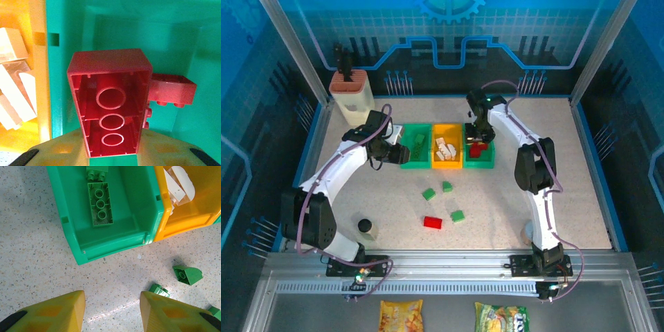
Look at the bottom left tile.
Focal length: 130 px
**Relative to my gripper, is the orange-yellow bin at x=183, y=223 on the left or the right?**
Right.

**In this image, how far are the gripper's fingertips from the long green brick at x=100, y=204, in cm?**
15.3 centimeters.

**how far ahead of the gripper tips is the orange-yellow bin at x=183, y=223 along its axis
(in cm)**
14.0 centimeters.

